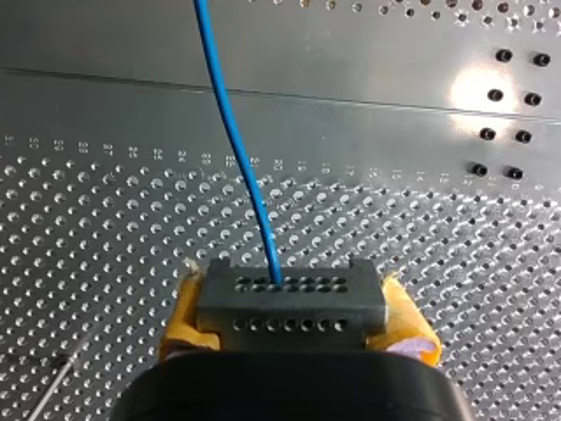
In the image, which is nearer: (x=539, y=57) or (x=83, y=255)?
(x=539, y=57)

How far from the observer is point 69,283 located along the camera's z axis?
1.539 feet

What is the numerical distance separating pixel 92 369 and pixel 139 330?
0.062 meters

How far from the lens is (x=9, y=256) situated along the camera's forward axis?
0.462 meters

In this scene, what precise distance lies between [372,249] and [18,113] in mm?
313

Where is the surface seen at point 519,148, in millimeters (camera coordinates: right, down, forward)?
(196, -51, 435)

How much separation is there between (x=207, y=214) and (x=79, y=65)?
153mm

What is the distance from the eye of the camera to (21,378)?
0.500 meters

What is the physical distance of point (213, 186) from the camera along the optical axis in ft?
1.459

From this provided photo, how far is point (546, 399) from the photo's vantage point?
50.6 centimetres

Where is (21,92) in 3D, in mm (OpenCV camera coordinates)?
(-204, -93, 423)

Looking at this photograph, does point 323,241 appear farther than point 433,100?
Yes

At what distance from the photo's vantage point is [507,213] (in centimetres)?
45.3

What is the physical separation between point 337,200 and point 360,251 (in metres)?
0.051

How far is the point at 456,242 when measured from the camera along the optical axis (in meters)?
0.459

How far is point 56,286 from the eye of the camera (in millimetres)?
470

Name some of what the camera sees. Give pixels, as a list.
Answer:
- single grey rectangular connector block [290, 290]
